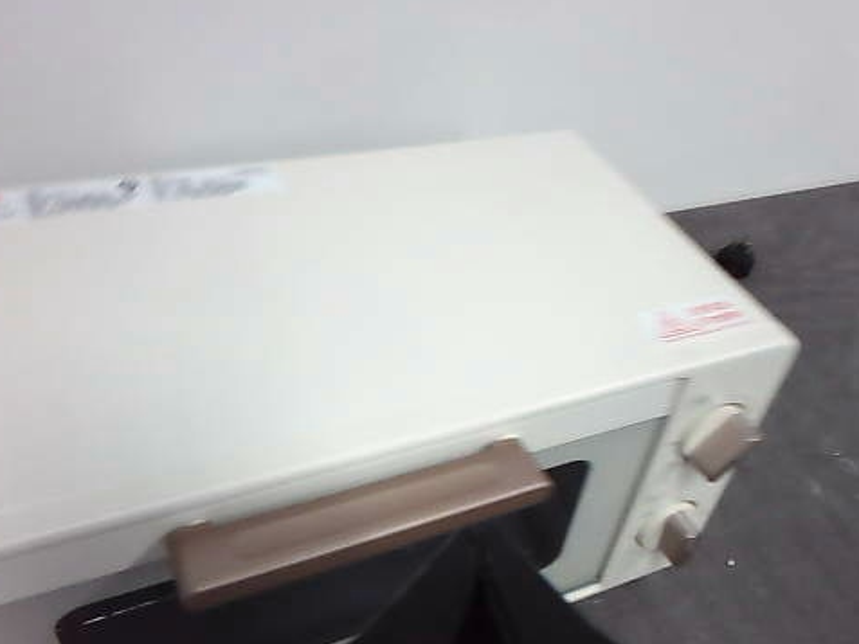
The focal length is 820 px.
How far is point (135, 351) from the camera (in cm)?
30.9
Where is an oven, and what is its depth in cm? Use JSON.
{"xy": [305, 317], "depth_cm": 33.5}
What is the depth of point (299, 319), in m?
0.334
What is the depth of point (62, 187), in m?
0.378
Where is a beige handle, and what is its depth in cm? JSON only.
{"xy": [362, 520], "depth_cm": 28.4}
